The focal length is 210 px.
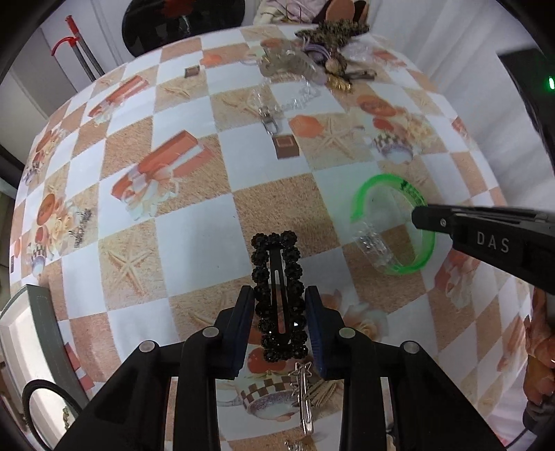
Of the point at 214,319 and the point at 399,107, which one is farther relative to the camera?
the point at 399,107

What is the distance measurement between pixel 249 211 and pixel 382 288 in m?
0.117

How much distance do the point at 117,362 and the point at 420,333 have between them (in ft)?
0.845

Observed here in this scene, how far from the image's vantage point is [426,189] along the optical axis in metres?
0.175

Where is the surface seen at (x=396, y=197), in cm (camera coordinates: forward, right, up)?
(16.9, 10.4, 3.6)

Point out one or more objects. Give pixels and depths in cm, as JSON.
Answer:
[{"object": "black beaded hair clip", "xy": [279, 295], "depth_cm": 11.6}, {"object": "slim silver hairpin", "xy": [304, 399], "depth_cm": 12.3}]

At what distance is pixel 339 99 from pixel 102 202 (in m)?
0.265

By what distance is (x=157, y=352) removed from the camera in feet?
0.196

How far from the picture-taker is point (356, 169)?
0.172 m

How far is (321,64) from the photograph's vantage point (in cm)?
19.6

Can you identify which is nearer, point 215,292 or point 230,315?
point 230,315

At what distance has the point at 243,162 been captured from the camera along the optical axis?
16.5 cm

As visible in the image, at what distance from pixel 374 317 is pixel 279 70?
0.906ft

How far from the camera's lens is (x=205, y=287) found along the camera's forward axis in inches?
5.50

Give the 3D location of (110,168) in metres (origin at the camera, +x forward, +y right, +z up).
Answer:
(0.157, -0.170, 0.069)

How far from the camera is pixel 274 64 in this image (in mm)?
193

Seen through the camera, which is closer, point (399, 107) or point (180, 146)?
point (180, 146)

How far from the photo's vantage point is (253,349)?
0.432 ft
